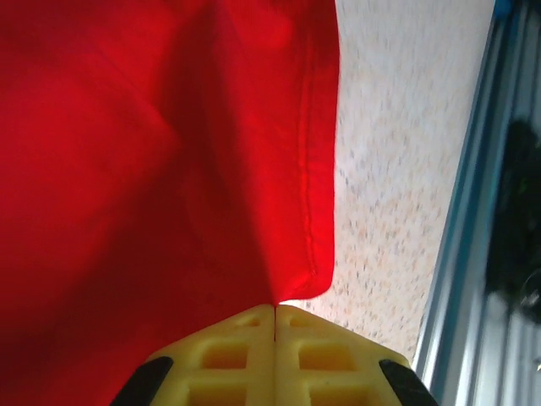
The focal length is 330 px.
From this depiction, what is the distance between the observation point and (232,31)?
184 millimetres

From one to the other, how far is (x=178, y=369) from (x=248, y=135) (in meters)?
0.125

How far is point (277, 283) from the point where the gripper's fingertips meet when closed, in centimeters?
6.4

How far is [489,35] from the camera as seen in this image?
37.7 cm

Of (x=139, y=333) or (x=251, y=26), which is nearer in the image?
(x=139, y=333)

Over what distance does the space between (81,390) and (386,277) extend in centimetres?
17.1

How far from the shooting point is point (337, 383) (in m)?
0.057

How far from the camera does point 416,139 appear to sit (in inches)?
10.15

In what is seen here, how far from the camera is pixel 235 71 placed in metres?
0.172

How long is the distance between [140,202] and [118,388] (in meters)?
0.078

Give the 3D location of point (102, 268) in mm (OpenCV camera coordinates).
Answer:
(-72, 28, 139)

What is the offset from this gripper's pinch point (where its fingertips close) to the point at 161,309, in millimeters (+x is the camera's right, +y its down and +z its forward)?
(-49, 13, 52)

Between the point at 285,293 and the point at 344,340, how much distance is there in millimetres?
92

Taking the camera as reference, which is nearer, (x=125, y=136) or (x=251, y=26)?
(x=125, y=136)

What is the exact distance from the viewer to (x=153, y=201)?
15.5 centimetres

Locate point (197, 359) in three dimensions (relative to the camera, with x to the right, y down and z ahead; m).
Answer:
(-0.014, 0.031, 0.065)

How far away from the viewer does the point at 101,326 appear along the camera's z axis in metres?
0.133

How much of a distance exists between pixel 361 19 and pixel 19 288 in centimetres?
28.5

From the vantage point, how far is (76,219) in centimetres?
13.9

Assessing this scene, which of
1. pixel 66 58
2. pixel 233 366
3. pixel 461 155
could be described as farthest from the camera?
pixel 461 155

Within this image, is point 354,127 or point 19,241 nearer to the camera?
point 19,241

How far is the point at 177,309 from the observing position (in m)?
0.147

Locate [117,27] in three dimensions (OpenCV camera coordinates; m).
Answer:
(-0.077, -0.088, 0.163)

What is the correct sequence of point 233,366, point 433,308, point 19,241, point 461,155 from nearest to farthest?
point 233,366, point 19,241, point 433,308, point 461,155

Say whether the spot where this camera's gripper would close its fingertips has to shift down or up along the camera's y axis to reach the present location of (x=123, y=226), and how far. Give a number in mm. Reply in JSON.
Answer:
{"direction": "up", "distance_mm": 24}

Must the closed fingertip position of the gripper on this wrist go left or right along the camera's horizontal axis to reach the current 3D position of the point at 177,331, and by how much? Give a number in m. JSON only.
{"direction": "left", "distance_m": 0.042}

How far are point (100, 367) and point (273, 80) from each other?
172 millimetres
